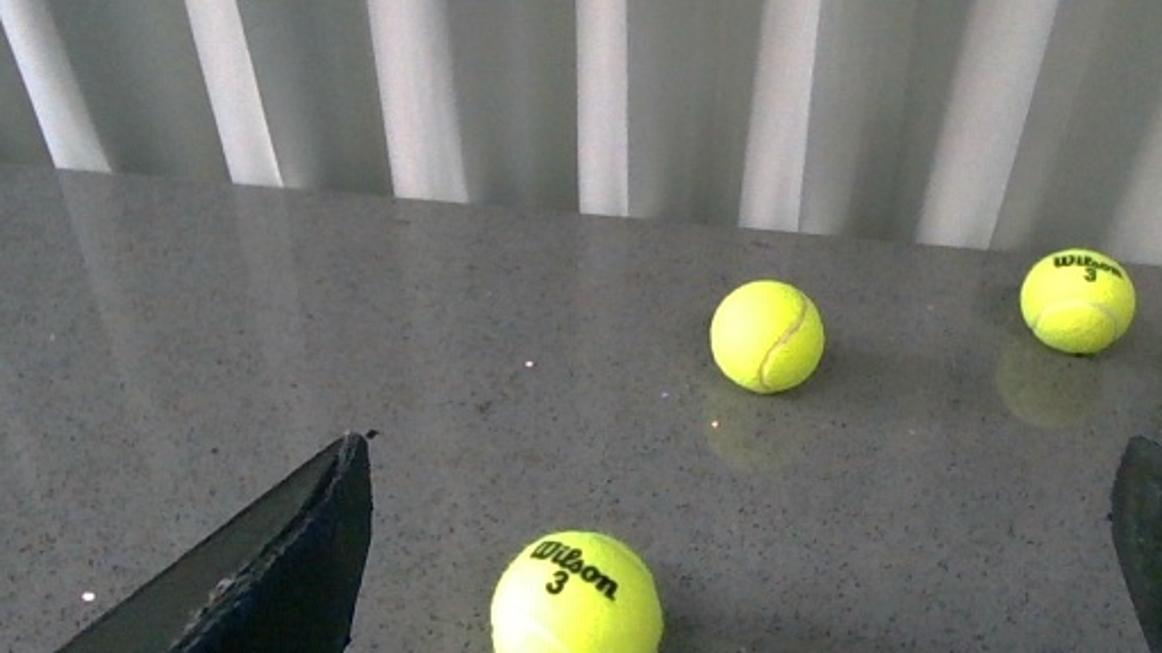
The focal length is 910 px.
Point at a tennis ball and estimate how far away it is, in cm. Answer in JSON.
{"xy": [574, 606], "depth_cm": 34.1}
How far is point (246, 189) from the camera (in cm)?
75.8
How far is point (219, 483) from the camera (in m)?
0.465
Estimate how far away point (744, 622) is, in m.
0.407
